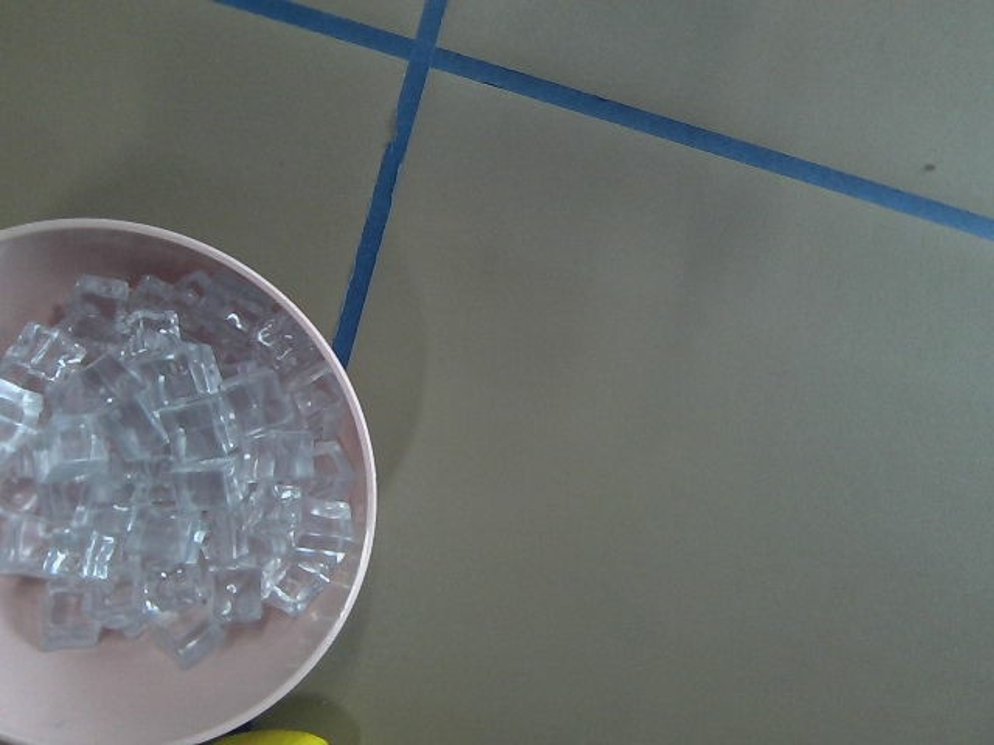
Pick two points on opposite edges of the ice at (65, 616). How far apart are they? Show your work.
True size ≈ 2.0 cm
Endpoints: (42, 616), (89, 616)
Size in pixels = 89 - 42 = 47 px
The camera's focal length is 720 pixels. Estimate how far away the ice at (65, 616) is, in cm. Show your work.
Depth = focal length × true size / size in pixels = 720 × 2.0 / 47 = 30.6 cm
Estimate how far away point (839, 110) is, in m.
0.36
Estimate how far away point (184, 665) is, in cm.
31.5
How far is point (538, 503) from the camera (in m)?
0.37
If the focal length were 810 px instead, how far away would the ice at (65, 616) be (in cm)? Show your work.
Depth = focal length × true size / size in pixels = 810 × 2.0 / 47 = 34.5 cm
